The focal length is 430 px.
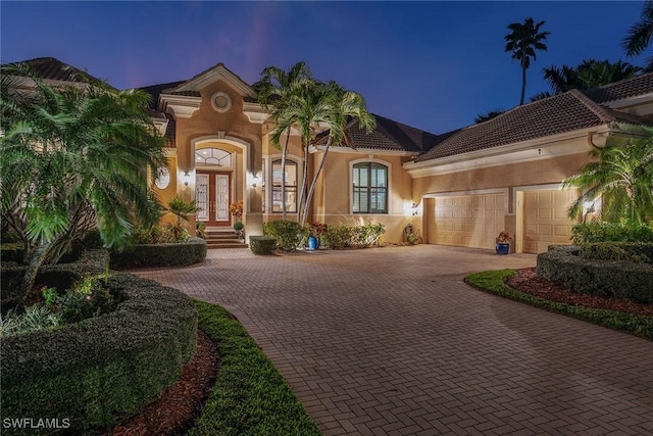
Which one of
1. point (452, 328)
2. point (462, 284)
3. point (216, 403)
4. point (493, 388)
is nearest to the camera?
point (216, 403)

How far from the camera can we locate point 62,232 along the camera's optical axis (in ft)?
15.9

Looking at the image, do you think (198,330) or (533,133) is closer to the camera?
(198,330)

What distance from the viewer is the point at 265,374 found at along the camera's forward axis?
4.28 m

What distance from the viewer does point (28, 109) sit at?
17.1 feet

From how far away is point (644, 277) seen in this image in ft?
24.0

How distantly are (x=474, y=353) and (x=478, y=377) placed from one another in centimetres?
76

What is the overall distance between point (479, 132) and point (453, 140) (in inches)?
53.9

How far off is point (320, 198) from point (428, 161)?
202 inches

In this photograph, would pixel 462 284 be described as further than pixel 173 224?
No

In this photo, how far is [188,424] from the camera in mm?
3402

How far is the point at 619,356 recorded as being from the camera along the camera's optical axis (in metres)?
5.28

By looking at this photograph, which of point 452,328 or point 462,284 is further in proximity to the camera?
point 462,284

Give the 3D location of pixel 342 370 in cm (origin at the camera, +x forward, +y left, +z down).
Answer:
(475, -18, 170)

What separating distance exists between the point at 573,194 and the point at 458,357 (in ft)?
36.4

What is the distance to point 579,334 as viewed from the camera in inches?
243

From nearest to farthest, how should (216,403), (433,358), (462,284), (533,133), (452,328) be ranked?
(216,403), (433,358), (452,328), (462,284), (533,133)

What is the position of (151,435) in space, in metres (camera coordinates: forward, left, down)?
(3.24, 1.33, 1.66)

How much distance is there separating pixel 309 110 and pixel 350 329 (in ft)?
35.1

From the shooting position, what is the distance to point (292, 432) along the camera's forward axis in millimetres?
3238

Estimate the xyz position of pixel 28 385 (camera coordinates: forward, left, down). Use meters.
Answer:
(2.97, 2.08, 1.17)

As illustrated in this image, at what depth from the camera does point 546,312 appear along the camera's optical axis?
740cm

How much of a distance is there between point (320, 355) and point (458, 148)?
15261mm
